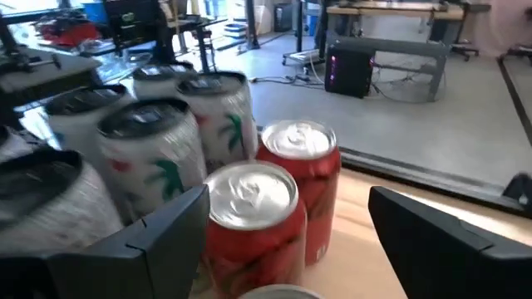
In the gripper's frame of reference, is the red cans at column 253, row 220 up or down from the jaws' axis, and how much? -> Down 2.5 centimeters.
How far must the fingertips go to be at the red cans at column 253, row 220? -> 3.6 centimeters.
